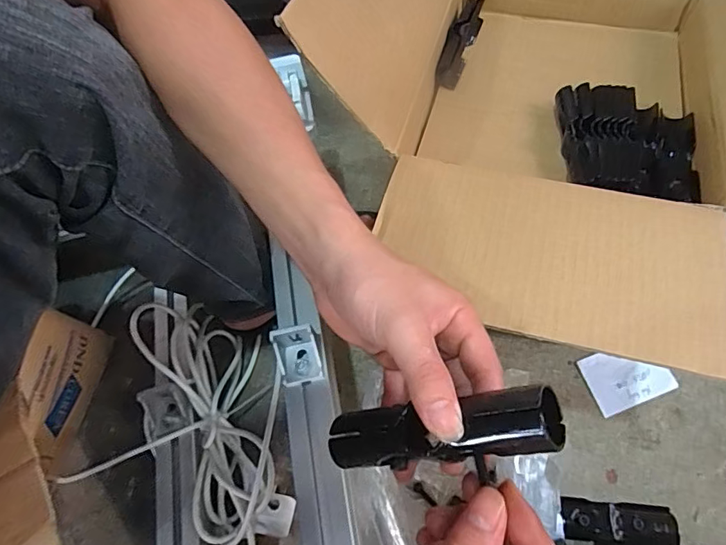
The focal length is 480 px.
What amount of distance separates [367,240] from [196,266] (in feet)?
0.63

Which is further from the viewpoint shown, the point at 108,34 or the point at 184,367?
the point at 184,367

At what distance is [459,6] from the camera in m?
0.55

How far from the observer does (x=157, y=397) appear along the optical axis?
576 mm

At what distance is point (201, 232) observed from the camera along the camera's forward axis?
405mm

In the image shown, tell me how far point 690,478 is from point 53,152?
2.055ft

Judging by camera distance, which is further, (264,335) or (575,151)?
(264,335)

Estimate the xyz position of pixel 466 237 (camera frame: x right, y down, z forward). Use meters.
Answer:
(0.080, -0.028, 0.357)

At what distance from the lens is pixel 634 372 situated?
551 mm

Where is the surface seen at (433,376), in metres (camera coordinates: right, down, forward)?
(0.037, 0.050, 0.246)

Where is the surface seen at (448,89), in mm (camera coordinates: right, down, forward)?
(98, -206, 517)

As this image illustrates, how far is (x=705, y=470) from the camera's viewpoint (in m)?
0.50

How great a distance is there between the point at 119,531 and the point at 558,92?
655 millimetres

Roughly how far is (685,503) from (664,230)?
330 mm

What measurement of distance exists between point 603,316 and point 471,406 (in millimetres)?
133

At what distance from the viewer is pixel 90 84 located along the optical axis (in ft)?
0.88

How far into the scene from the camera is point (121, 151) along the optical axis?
11.75 inches

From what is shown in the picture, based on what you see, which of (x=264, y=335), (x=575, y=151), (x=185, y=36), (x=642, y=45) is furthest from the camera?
(x=264, y=335)

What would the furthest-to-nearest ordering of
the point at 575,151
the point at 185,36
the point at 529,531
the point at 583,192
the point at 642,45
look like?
the point at 642,45, the point at 575,151, the point at 583,192, the point at 185,36, the point at 529,531

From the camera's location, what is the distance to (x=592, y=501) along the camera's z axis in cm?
49.6

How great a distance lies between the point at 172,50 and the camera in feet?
0.97

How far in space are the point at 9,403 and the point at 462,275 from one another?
43.6 centimetres

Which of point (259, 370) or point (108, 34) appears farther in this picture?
point (259, 370)
